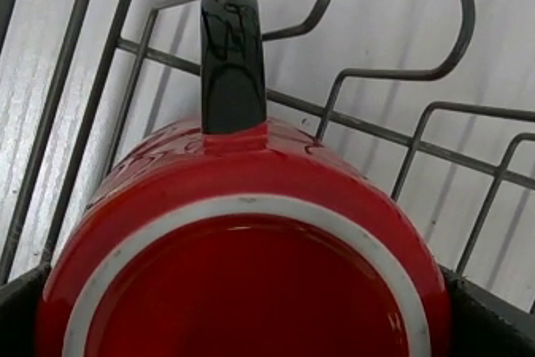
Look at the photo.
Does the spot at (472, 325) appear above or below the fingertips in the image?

below

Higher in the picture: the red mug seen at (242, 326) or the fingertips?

the fingertips

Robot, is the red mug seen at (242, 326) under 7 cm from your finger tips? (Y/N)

Y

